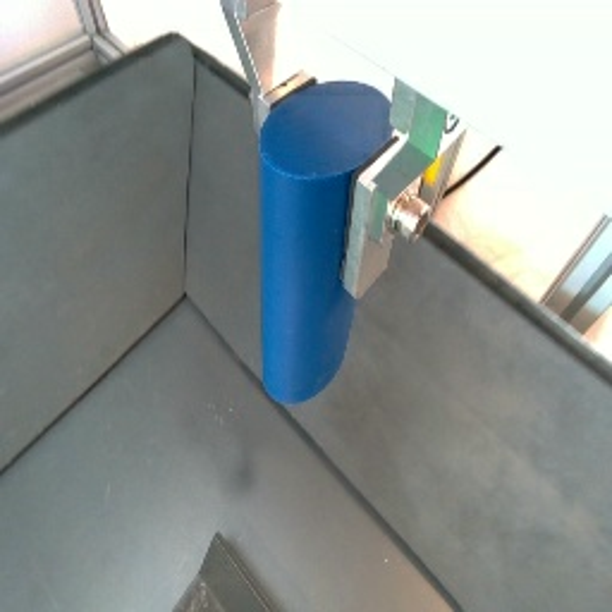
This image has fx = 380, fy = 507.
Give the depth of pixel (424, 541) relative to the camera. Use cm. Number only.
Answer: 36.2
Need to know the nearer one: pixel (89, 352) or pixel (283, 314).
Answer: pixel (283, 314)
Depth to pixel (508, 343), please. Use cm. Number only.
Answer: 33.0
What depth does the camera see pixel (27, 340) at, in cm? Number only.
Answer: 39.4
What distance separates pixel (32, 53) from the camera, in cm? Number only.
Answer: 76.4
